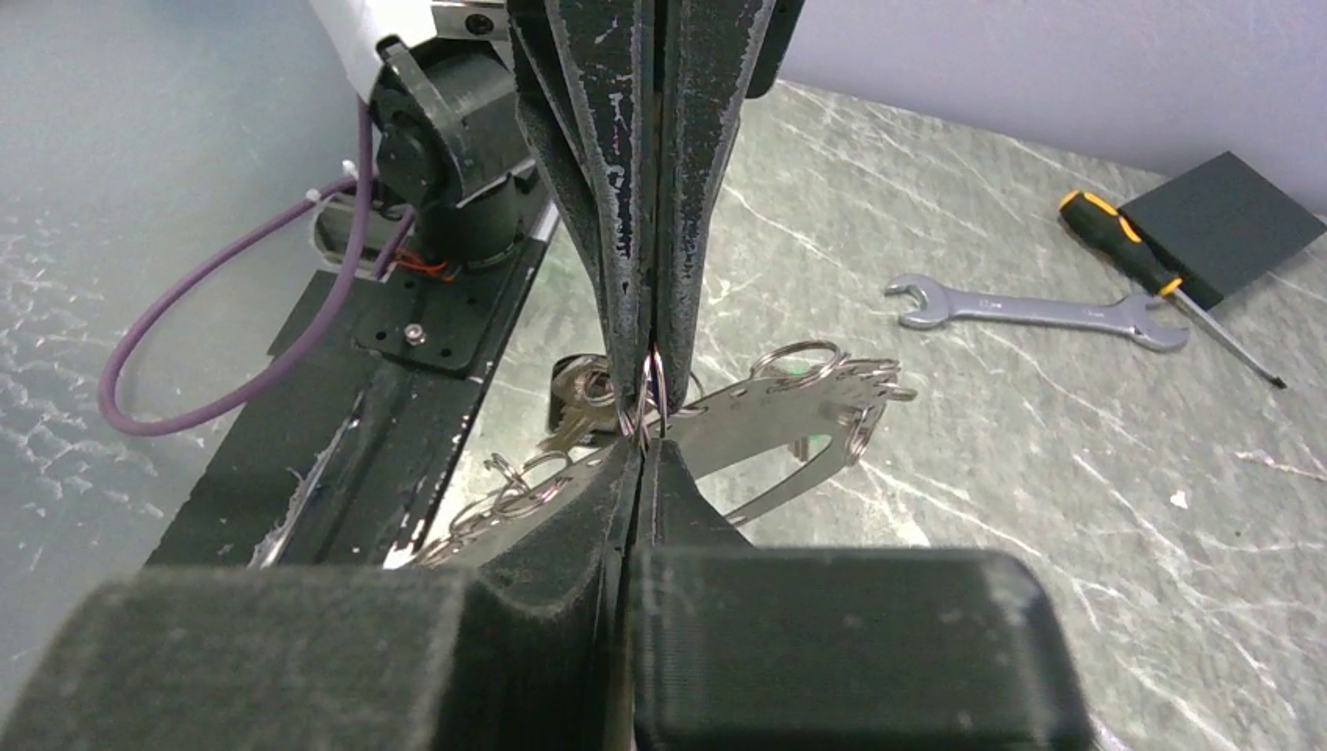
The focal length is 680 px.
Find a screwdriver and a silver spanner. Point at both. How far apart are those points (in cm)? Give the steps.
Screwdriver: at (1094, 219), depth ≈ 51.4 cm
Silver spanner: at (1121, 319), depth ≈ 48.7 cm
Gap across the image ≈ 7.9 cm
Depth gap = 51.4 − 48.7 = 2.7 cm
Straight-line distance = √(gap across the image² + depth gap²) = √(7.9² + 2.7²) = 8.3 cm
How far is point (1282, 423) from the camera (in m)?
0.464
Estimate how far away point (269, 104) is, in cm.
49.7
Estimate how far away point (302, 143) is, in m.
0.479
